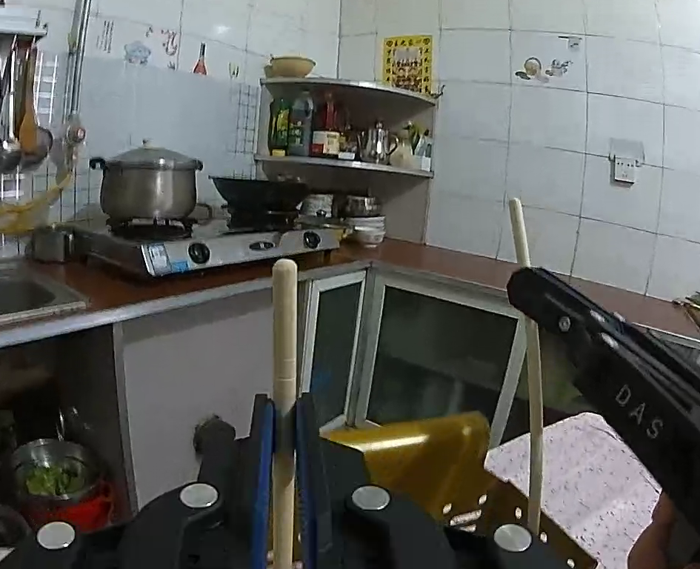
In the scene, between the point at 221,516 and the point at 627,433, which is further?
the point at 627,433

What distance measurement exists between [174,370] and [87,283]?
0.903 feet

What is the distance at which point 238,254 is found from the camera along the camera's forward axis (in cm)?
107.2

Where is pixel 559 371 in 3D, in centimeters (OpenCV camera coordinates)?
(63.0, 24.9, 124.5)

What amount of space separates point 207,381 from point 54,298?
1.475ft

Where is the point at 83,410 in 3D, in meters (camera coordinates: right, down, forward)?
(-0.603, 0.290, 0.892)

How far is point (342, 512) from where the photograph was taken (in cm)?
7.7

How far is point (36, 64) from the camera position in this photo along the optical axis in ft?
2.999

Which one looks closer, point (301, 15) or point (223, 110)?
point (223, 110)

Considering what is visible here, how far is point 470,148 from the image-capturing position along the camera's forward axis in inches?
71.54

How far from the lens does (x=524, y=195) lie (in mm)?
1729

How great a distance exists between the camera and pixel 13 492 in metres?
0.759

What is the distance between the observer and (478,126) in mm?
1781

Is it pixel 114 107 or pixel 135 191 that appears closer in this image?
pixel 135 191

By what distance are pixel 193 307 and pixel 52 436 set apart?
52.7 cm

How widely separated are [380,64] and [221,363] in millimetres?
1571

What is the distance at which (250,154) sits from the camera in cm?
174.3

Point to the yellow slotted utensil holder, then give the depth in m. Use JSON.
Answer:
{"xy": [401, 447], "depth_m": 0.185}
